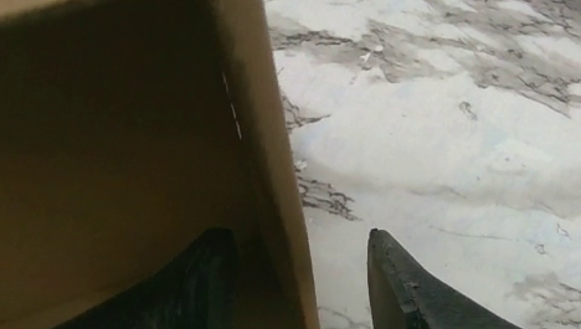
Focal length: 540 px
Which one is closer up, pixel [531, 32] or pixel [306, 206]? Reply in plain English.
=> Pretty sure it's pixel [306, 206].
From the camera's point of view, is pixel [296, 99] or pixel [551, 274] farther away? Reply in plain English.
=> Looks like pixel [296, 99].
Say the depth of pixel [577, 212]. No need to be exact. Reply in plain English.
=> About 231 mm.
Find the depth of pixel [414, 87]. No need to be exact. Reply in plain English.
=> The depth is 274 mm.
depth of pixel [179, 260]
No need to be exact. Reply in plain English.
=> Maybe 118 mm.
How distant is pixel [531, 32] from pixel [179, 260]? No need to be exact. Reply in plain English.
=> 250 mm
